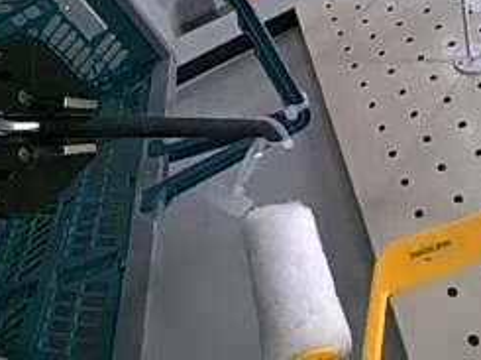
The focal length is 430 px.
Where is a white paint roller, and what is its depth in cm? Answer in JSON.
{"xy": [303, 325], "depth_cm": 19.0}
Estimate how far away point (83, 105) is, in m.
0.14
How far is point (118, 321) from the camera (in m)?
0.22
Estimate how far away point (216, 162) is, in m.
0.28
